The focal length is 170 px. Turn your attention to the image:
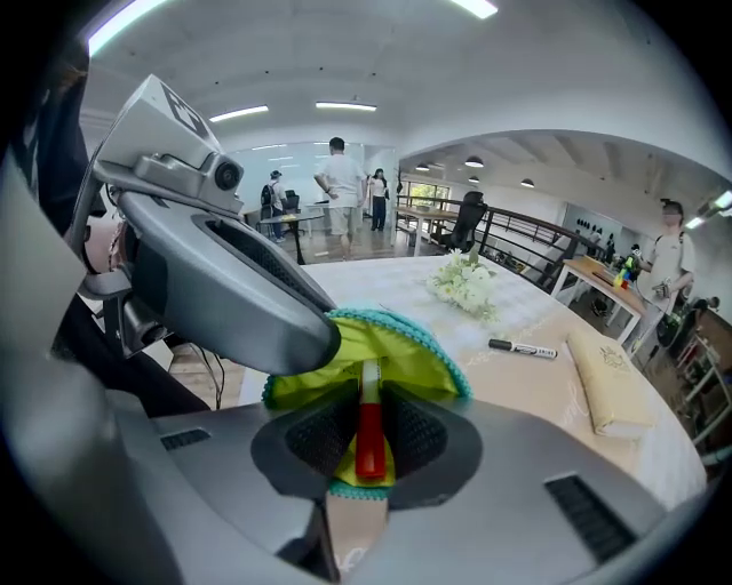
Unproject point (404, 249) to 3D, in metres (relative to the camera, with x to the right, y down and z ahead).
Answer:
(0.625, -0.916, 3.201)

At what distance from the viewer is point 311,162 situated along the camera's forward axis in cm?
340.3

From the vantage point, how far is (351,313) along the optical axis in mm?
72

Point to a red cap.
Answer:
(368, 440)

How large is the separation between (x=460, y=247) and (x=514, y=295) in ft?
6.455

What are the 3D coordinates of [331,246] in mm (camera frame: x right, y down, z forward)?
(-790, -1002, 3244)

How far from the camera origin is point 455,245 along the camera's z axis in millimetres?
2099

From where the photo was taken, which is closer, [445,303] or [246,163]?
[445,303]

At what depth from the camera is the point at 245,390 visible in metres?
0.177

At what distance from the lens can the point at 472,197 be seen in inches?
68.47

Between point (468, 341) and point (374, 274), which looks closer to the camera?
point (468, 341)

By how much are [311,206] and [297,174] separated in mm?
883

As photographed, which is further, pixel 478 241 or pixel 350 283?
pixel 478 241

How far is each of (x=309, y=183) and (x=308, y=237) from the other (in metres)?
1.393

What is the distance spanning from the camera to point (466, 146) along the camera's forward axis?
3.030m

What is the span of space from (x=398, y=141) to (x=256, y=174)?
357.1 cm

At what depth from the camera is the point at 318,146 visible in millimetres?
3226

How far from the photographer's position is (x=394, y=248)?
10.570 feet
